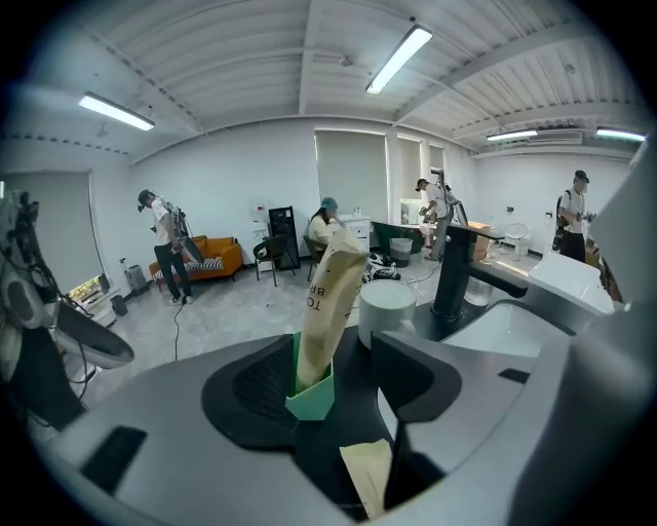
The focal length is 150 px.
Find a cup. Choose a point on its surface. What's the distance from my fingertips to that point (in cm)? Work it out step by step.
Where the fingertips would meet: at (340, 329), depth ~ 11.0 cm
Cup: at (386, 307), depth ~ 18.1 cm
Ahead = object depth - fingertip depth = 18.1 - 11.0 = 7.1 cm
Right of the fingertips ~ 6.2 cm
Down from the fingertips ~ 0.8 cm
Distance = sqrt(ahead**2 + right**2 + down**2) = sqrt(7.1**2 + 6.2**2 + 0.8**2) = 9.5 cm
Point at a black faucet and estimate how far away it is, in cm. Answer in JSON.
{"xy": [459, 265], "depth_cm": 22.2}
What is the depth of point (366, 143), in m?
2.666
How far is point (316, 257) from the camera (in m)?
1.806
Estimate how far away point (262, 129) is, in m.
2.110
